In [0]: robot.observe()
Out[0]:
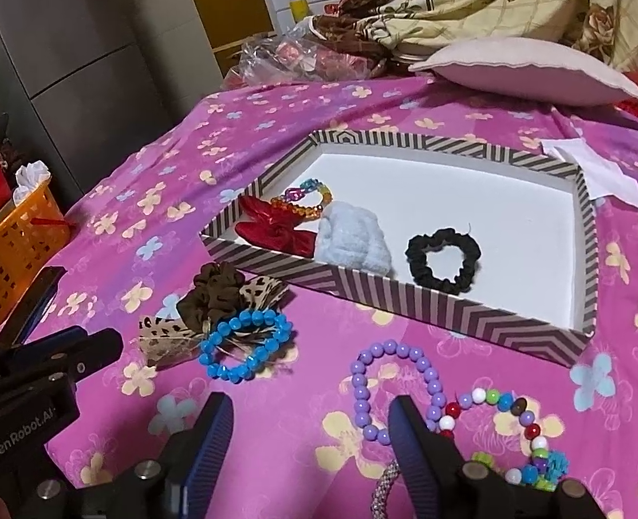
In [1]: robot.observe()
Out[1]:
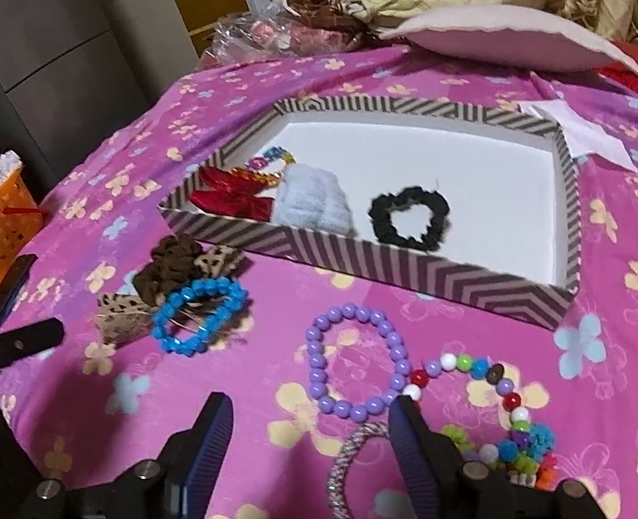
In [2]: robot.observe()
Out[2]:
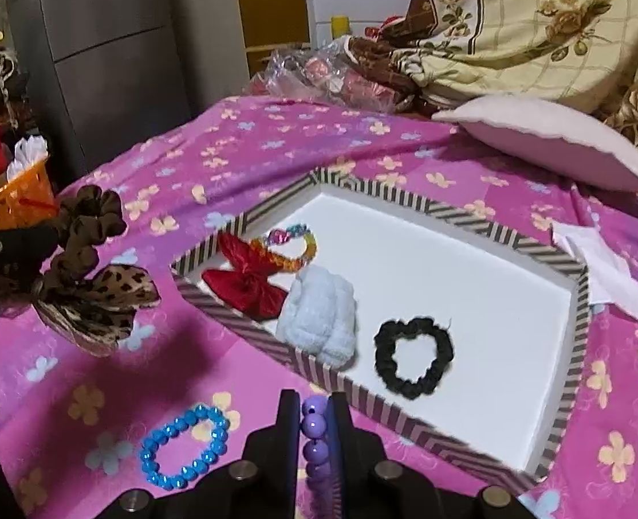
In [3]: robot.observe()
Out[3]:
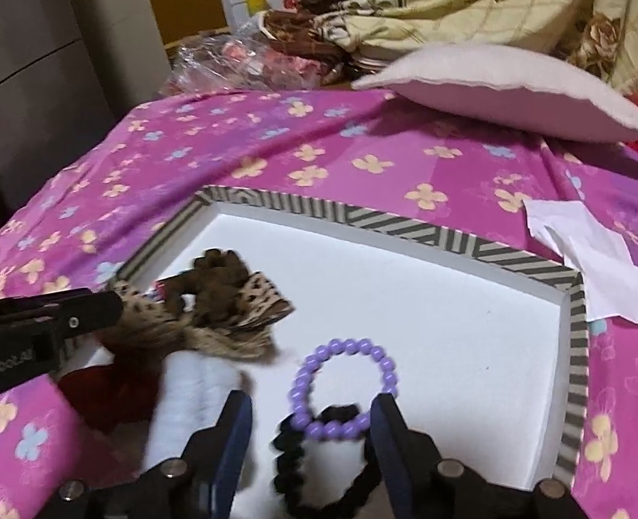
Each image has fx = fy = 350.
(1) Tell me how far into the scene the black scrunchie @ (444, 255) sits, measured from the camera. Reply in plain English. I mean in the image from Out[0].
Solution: The black scrunchie @ (444, 255) has a depth from the camera of 283mm.
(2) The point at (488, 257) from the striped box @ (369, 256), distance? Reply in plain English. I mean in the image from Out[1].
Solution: The actual distance between the point at (488, 257) and the striped box @ (369, 256) is close to 87mm.
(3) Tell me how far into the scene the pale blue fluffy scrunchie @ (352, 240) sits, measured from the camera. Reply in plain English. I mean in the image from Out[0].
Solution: From the lens, the pale blue fluffy scrunchie @ (352, 240) is about 248mm away.
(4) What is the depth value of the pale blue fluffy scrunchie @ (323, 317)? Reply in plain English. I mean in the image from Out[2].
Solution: Measured from the camera, the pale blue fluffy scrunchie @ (323, 317) is 228mm away.
